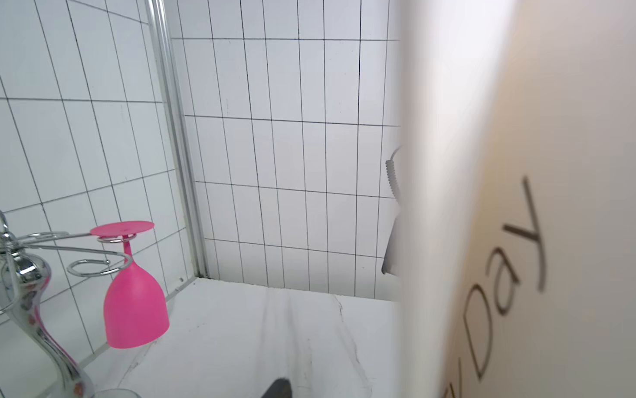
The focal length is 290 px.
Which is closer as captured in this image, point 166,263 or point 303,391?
point 303,391

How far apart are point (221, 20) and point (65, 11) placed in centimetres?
26.8

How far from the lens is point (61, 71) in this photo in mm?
612

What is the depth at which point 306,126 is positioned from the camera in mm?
747

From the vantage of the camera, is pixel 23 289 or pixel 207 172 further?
pixel 207 172

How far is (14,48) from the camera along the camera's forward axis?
55.3 centimetres

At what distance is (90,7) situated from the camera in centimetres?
65.9

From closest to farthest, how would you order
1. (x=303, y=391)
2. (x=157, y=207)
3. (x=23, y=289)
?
(x=23, y=289), (x=303, y=391), (x=157, y=207)

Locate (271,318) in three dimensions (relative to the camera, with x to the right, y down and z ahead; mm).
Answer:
(-106, 270, 704)

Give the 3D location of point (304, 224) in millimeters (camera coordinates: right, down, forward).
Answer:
(-29, 69, 816)

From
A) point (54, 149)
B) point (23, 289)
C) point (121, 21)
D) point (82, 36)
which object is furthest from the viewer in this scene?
point (121, 21)

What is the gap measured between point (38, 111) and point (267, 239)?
0.492m

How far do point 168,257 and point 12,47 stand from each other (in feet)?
1.547

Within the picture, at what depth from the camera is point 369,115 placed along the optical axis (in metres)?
0.695

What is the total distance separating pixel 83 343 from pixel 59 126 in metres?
0.389

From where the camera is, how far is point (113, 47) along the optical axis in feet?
2.305

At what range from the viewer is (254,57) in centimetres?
74.1

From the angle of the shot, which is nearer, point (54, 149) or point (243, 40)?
point (54, 149)

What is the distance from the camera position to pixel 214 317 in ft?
2.366

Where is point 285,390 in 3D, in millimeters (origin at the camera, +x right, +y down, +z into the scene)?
(-9, 55, 87)

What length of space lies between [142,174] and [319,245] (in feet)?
1.492

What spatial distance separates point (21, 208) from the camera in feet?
1.829

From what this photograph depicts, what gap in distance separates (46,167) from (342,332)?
0.621m
